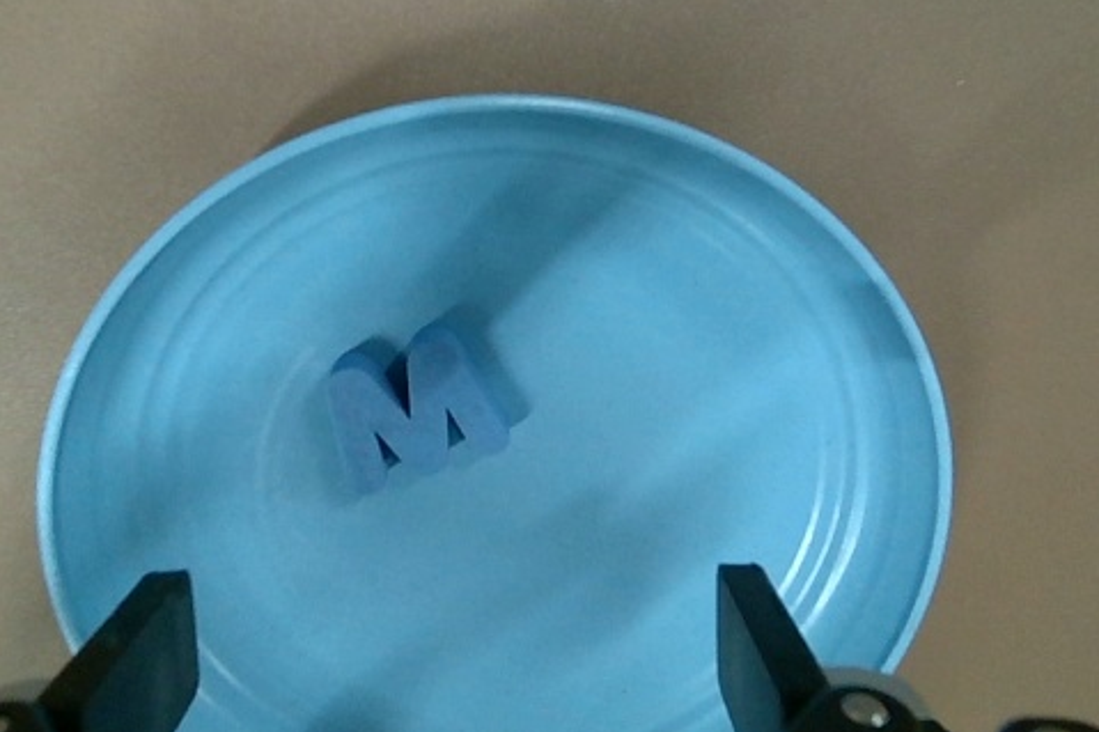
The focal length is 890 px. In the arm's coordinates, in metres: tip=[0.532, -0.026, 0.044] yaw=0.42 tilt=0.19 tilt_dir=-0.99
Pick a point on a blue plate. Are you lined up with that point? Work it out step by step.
Blue plate: at (489, 629)
Spot straight below the gripper: (461, 448)
Gap right in the image ≈ 0.005 m
Gap up in the image ≈ -0.052 m
Image right, in the arm's axes = (cos(yaw), sin(yaw)) = (cos(0.42), sin(0.42)) = (0.913, 0.408)
Image up, in the arm's axes = (-sin(yaw), cos(yaw)) = (-0.408, 0.913)
Move = gap right × image right + gap up × image up = 0.005 × (0.913, 0.408) + (-0.052) × (-0.408, 0.913) = (0.026, -0.045) m
New position = tip + move = (0.532, -0.026) + (0.026, -0.045) = (0.558, -0.071) m
Length of the move = √(0.026² + (-0.045)²) = 0.052 m
Lined up (within 0.02 m)? 0.052 ≥ 0.02, so no
